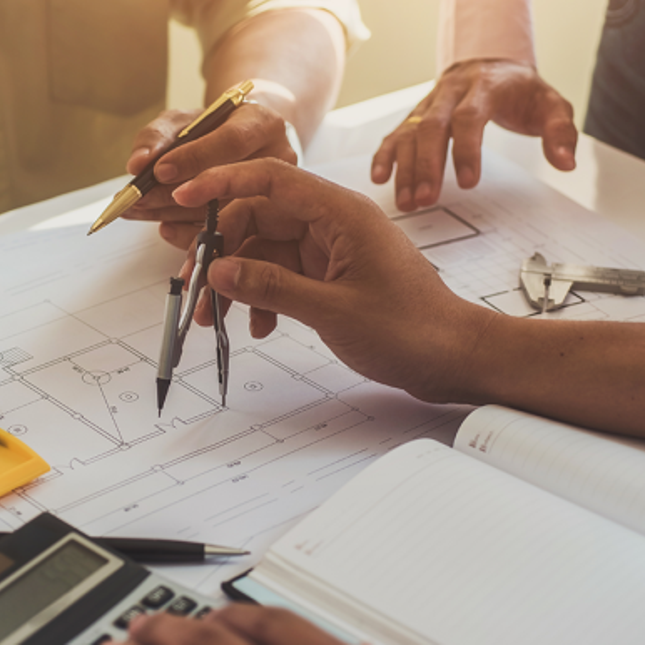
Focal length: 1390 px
the black ballpoint pen at column 116, row 545 depth (from camera): 0.662 meters
the black ballpoint pen at column 116, row 545 → the drafting compass at column 186, row 313 length: 0.174 meters
the drafting compass at column 186, row 313 distance to camera: 0.795 meters
